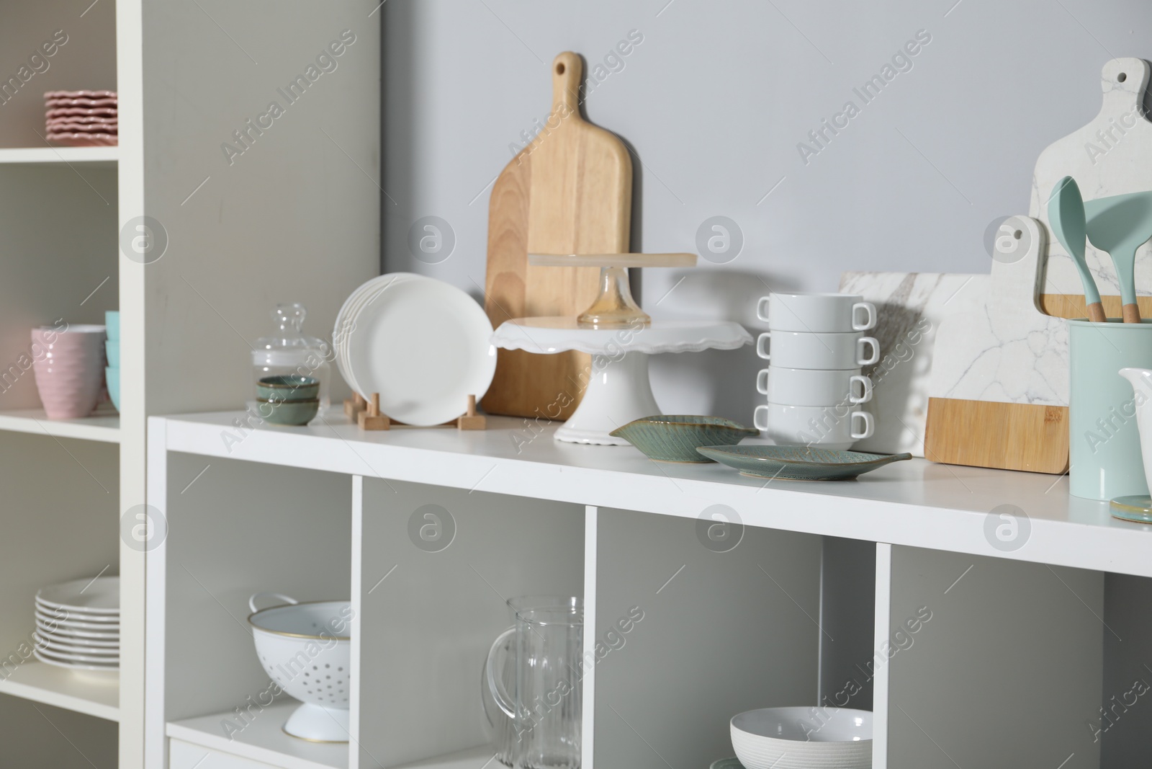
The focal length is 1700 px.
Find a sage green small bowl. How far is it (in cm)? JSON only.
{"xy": [681, 436], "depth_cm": 184.8}
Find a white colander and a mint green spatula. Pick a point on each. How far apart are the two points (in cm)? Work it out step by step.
White colander: at (308, 662), depth: about 211.9 cm
Mint green spatula: at (1075, 238), depth: about 168.3 cm
Difference in the image plane: about 96.2 cm
Depth difference = 211.9 - 168.3 = 43.6 cm
Straight-line distance = sqrt(difference in the image plane^2 + depth difference^2) = sqrt(96.2^2 + 43.6^2) = 105.6 cm
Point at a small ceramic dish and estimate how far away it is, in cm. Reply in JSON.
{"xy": [798, 460], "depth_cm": 173.7}
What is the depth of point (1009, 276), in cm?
188.0
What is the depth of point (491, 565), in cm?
212.8
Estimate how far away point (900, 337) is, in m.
1.979
